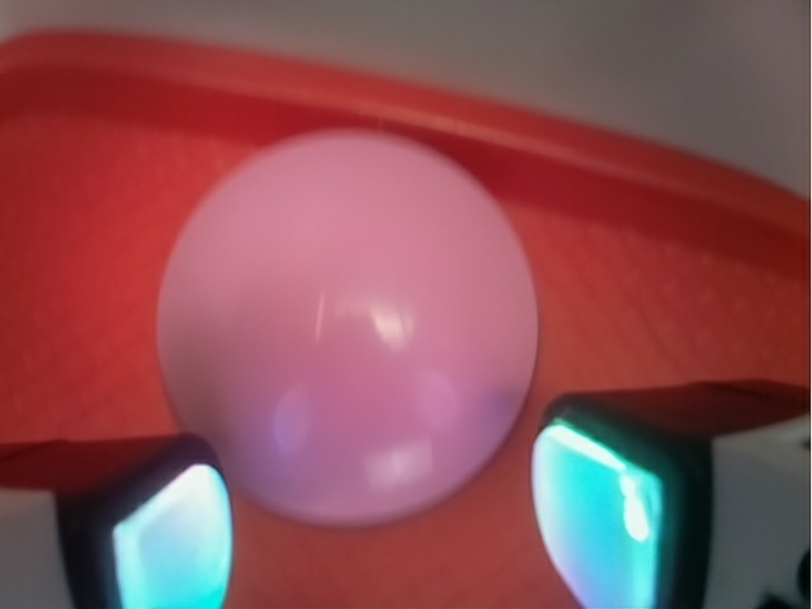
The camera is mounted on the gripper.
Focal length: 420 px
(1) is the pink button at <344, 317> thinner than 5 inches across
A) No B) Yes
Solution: B
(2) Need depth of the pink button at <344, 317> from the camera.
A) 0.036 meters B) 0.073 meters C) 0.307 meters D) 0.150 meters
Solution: B
